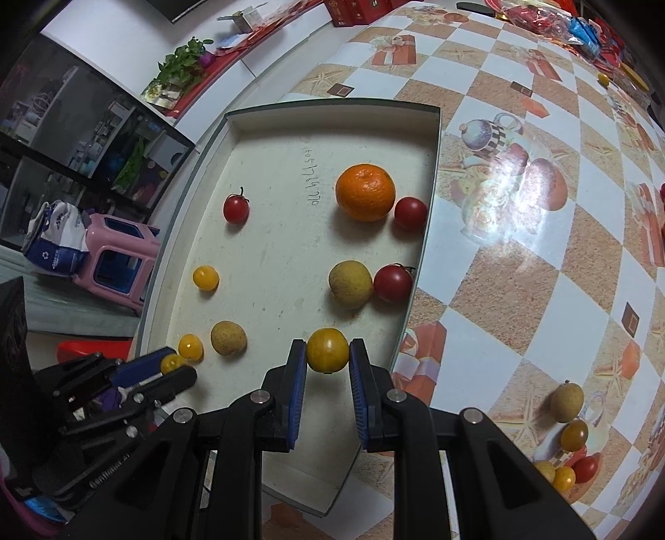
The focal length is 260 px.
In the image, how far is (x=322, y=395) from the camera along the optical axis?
0.521 feet

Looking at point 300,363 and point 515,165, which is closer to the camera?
point 300,363

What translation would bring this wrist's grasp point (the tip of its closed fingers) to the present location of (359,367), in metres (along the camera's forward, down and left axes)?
(-0.033, -0.003, -0.012)

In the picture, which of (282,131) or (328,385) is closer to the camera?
(328,385)

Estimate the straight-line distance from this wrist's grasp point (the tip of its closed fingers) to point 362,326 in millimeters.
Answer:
39

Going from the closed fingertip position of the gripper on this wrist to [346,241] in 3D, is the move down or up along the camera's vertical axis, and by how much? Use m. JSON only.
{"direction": "up", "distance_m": 0.065}

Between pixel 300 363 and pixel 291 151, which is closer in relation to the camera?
pixel 300 363

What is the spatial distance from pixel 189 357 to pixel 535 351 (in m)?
0.256

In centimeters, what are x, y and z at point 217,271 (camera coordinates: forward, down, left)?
(20.6, -1.1, 9.3)

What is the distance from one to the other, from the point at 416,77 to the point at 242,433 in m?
0.315

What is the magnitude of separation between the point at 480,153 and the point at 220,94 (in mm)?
1486

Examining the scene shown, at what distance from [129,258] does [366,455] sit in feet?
4.603

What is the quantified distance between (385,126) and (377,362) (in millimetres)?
181

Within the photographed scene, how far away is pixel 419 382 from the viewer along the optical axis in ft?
0.471

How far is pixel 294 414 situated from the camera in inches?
2.98

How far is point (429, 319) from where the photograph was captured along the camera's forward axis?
0.493 ft

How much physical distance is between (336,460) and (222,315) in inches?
5.57

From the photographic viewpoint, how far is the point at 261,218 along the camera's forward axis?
201 mm

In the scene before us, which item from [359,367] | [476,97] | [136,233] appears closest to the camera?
[359,367]

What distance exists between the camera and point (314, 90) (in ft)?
0.737

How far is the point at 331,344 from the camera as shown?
0.374 feet

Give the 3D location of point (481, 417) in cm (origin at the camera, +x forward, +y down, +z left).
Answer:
(6.1, 4.2, -4.9)

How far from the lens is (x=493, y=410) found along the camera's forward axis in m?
0.122

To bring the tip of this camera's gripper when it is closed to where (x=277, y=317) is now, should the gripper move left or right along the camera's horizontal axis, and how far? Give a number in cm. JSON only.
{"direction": "left", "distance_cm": 3.6}

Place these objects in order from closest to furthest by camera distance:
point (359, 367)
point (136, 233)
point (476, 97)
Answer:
1. point (359, 367)
2. point (476, 97)
3. point (136, 233)

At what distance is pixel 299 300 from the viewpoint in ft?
0.578

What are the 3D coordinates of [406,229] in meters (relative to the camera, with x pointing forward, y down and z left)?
(0.157, -0.035, -0.052)
